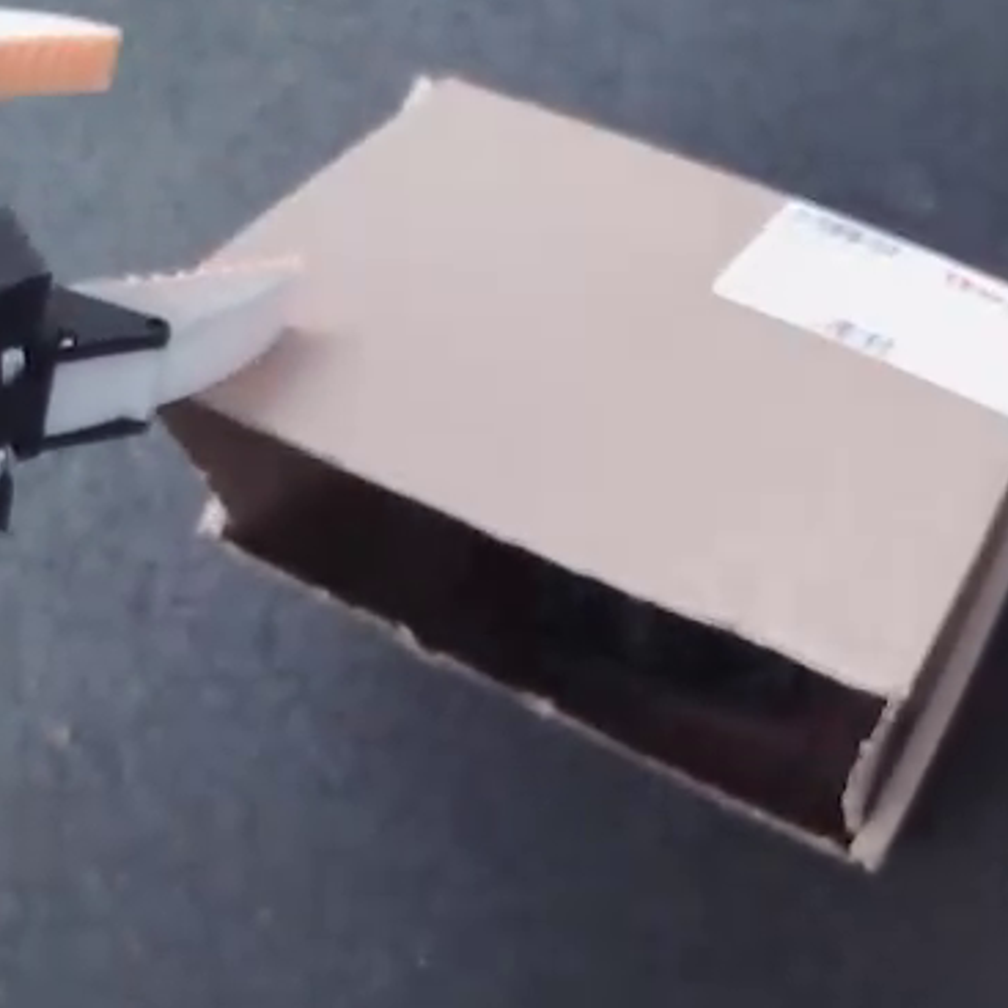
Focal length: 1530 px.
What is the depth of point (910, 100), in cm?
41.7
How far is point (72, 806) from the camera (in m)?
0.451
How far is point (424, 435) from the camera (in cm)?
28.6
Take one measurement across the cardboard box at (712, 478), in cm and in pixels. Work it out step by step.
Real size ≈ 16.0 cm
Opposite edges: (298, 301), (1002, 603)
Size in the image = √((1002 − 298)² + (603 − 301)²) = 766 px
